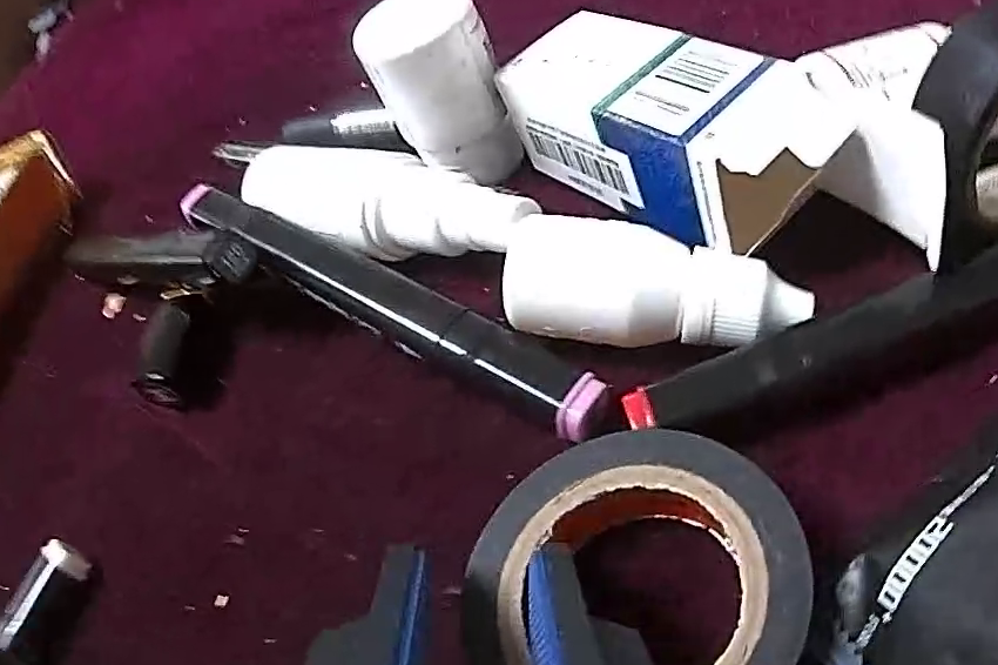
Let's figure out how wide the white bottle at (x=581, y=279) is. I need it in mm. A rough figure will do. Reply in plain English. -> The white bottle at (x=581, y=279) is approximately 22 mm in width.
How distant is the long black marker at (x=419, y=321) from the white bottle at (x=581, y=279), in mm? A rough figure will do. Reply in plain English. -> The long black marker at (x=419, y=321) lies at a distance from the white bottle at (x=581, y=279) of about 38 mm.
